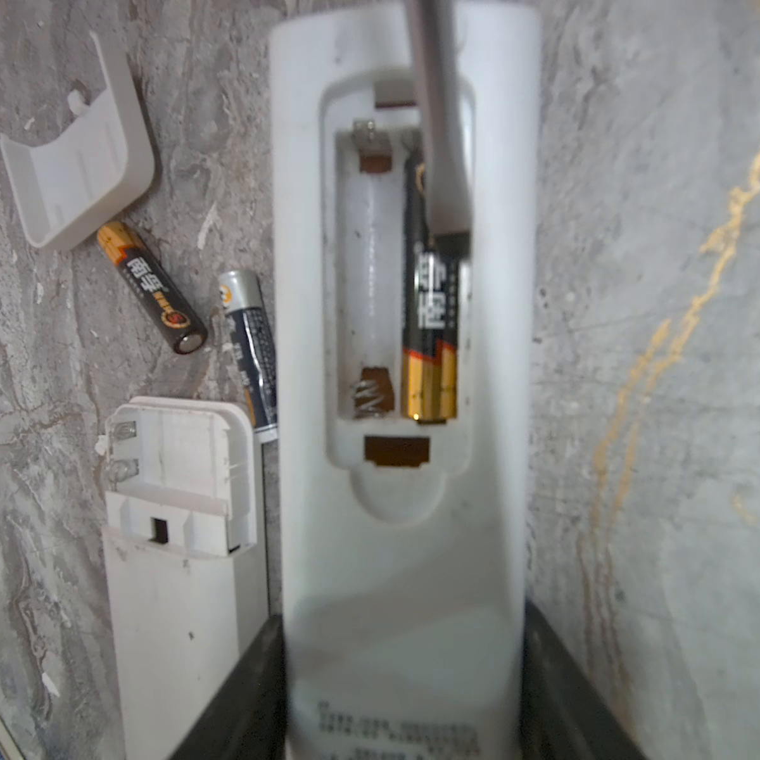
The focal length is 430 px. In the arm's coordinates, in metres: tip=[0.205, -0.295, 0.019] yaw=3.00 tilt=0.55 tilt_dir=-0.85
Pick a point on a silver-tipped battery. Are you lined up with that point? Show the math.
Silver-tipped battery: pixel (237, 283)
Where the gripper would land: (396, 639)
Error right in the picture ≈ -0.046 m
Error up in the picture ≈ 0.075 m
Picture right, in the arm's axes = (cos(yaw), sin(yaw)) = (cos(3.00), sin(3.00)) = (-0.990, 0.141)
Picture up, in the arm's axes = (-sin(yaw), cos(yaw)) = (-0.141, -0.990)
Move = error right × picture right + error up × picture up = -0.046 × (-0.990, 0.141) + 0.075 × (-0.141, -0.990) = (0.035, -0.081) m
Goal = tip + move = (0.205, -0.295) + (0.035, -0.081) = (0.240, -0.376) m
Length of the move = √(0.035² + (-0.081)²) = 0.088 m
Lined up (within 0.02 m)? 0.088 ≥ 0.02, so no
